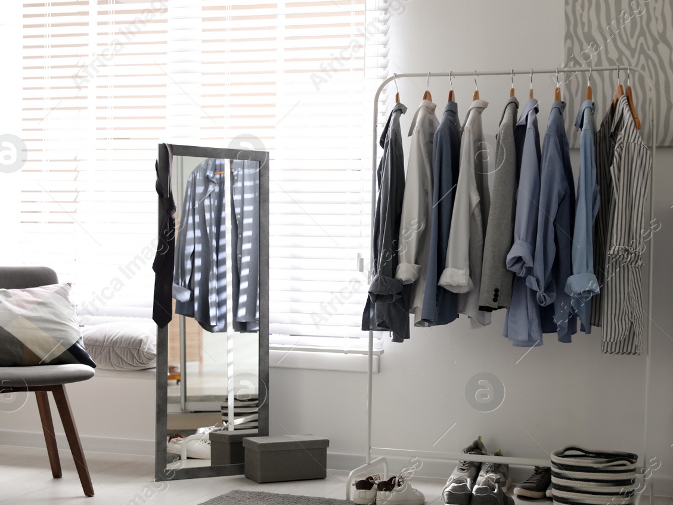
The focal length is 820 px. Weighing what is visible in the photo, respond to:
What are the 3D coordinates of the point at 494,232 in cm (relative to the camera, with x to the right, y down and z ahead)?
(55, -7, 280)

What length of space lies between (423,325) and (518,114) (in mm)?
906

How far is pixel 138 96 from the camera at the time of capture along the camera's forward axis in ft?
12.6

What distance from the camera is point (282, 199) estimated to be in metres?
3.62

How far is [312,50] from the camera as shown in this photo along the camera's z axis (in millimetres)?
3592

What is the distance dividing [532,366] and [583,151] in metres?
0.97

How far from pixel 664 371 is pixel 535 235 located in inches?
33.5

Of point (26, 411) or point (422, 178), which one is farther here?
point (26, 411)

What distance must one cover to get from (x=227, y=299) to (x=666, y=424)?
5.98ft

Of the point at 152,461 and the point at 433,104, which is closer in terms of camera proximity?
the point at 433,104

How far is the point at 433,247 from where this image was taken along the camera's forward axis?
2.86 m

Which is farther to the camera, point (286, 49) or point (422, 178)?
point (286, 49)

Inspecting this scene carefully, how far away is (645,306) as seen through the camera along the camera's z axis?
2.89m

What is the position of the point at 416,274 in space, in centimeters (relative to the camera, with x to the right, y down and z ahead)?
(28, 8, 289)

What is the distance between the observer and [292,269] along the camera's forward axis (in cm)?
360

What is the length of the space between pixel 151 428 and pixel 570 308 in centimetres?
200

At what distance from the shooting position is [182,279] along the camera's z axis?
3336 millimetres

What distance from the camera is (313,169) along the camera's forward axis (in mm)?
3579

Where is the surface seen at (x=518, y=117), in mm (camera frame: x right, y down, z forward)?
(702, -522, 3143)

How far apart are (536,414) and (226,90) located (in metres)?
1.95

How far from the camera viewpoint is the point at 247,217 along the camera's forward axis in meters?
3.44
